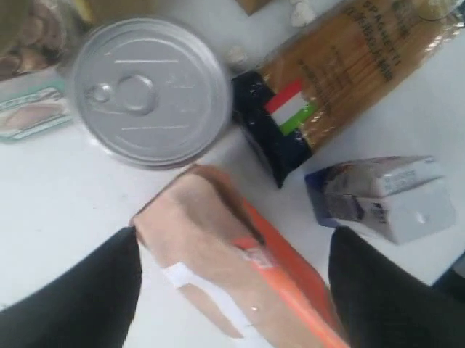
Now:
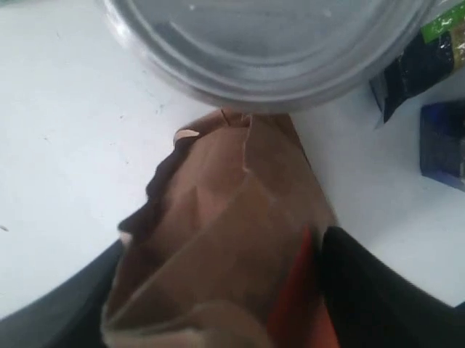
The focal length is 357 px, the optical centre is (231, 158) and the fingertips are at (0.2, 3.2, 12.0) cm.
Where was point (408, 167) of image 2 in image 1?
[307, 219]
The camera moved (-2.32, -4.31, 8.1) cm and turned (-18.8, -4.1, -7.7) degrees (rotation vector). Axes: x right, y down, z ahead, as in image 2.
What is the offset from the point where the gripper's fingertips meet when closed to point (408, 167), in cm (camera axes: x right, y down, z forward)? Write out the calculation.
Match in image 1: (307, 219)
Lens distortion: small
Without the rotation = (307, 219) rotated by (18.8, 4.1, 7.7) degrees = (333, 113)
Shift in x = 333 - 408 = -75 px
Pixels from centre = 333 - 231 = 102 px
Depth = (focal length * move right - pixels from centre * move ahead) / shift = (357 * (-2.32) - 102 * 8.1) / (-75) = (-828.24 - 826.2) / (-75) = -1654.44 / (-75) = 22.1 cm
Right of the camera = (x - centre x) * depth / focal length = (408 - 231) * 22.1 / 357 = 11.0 cm
Down from the camera = (y - centre y) * depth / focal length = (167 - 158) * 22.1 / 357 = 0.6 cm
From the fingertips = (right, down, depth) - fingertips = (11.0, 0.6, 22.1) - (0.2, 3.2, 12.0) = (10.8, -2.6, 10.1) cm
Is that point where the fingertips would close? no
